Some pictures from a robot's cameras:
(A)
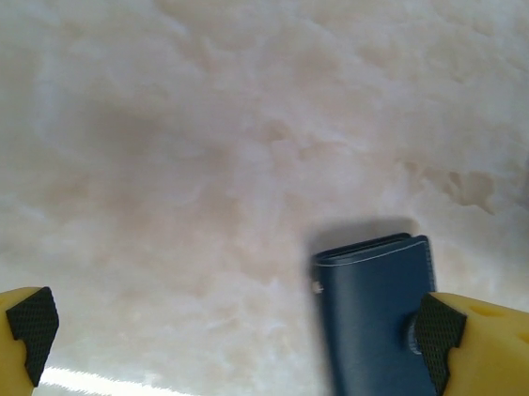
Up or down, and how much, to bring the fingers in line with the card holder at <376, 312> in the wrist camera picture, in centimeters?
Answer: down: 8.4
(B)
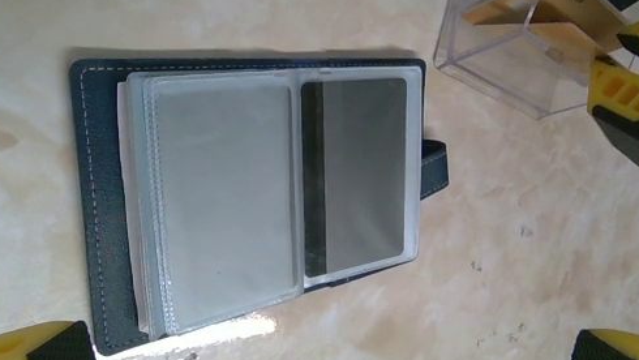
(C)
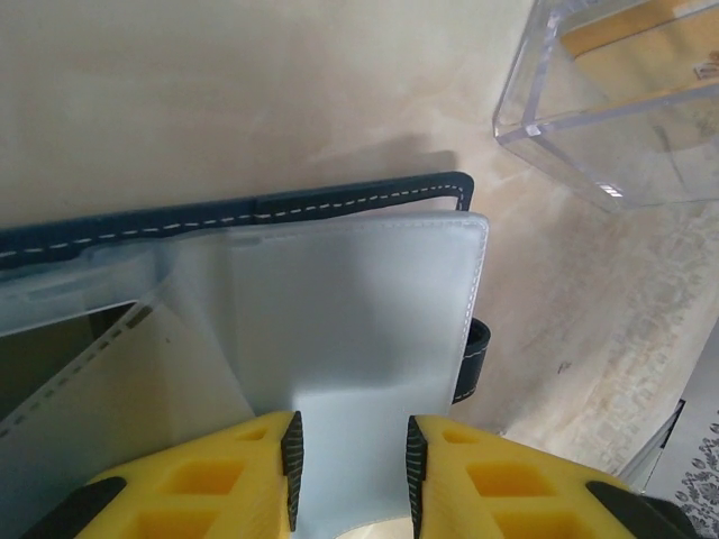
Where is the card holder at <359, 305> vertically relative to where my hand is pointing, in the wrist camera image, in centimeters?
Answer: up: 2.8
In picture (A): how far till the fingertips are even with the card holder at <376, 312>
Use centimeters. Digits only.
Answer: 7.8
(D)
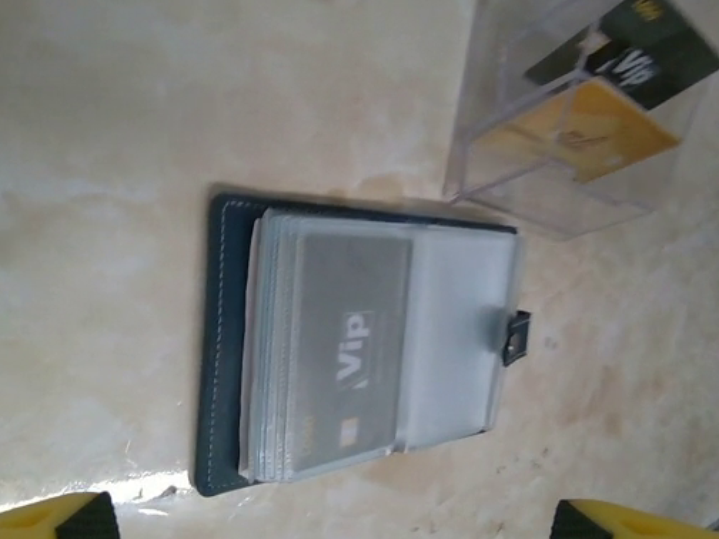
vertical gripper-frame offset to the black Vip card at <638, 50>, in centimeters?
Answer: up: 7.1
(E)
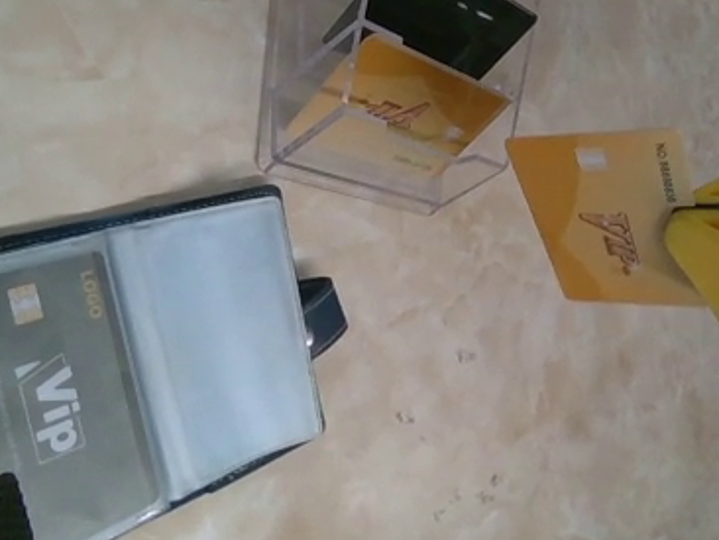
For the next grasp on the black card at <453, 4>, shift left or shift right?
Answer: right
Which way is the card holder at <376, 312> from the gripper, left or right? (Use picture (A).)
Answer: right
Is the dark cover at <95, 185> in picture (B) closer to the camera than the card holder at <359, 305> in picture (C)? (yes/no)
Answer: No
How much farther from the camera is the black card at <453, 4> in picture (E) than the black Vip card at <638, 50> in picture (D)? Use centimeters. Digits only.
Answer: 8.8
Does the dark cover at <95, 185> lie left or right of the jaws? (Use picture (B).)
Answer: left
